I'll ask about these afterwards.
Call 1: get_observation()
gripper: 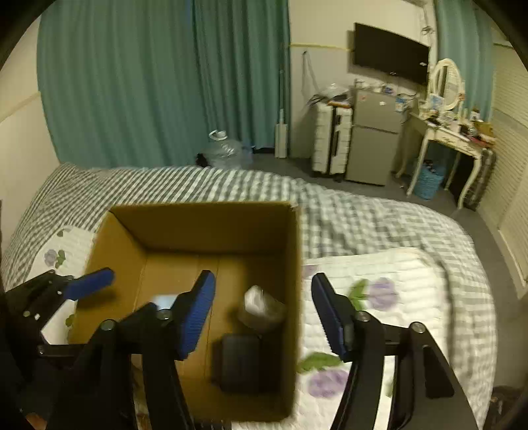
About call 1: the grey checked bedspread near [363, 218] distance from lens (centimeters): 32.0
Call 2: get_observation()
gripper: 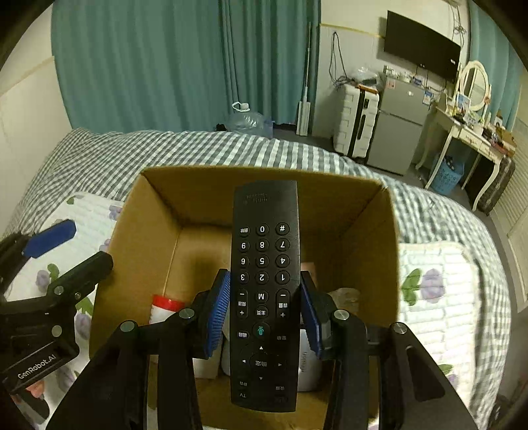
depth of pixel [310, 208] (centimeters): 19.2
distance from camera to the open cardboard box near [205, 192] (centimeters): 18.8
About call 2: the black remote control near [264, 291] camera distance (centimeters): 10.6
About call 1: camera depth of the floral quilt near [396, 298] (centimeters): 20.6
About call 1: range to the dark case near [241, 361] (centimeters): 16.7
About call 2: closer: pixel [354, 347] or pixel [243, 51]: pixel [354, 347]
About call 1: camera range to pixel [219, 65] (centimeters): 155.3
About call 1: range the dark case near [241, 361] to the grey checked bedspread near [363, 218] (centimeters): 28.4
